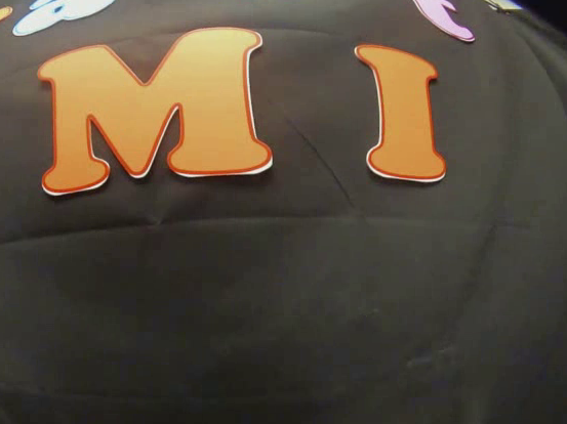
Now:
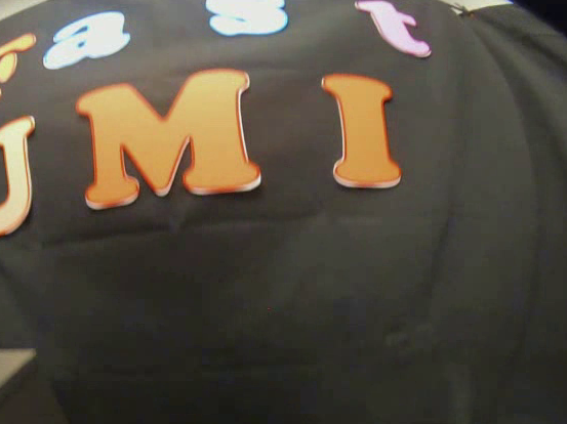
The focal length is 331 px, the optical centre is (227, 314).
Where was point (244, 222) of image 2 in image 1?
[248, 218]
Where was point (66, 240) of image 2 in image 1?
[23, 235]
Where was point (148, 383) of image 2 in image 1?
[123, 406]
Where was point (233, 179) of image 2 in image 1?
[235, 161]
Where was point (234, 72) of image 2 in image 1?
[242, 30]
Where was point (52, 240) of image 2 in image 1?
[7, 235]
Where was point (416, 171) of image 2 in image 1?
[462, 168]
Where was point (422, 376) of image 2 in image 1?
[440, 402]
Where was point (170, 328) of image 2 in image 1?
[148, 346]
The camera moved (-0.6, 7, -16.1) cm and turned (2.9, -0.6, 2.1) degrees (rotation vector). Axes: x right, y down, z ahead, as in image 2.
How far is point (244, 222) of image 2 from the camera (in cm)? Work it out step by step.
Match in image 1: (248, 218)
Lens distortion: too large to triangulate
Estimated depth ~ 67.8 cm
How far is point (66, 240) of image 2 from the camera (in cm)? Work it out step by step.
Match in image 1: (23, 235)
Lens distortion: too large to triangulate
Estimated depth ~ 68.2 cm
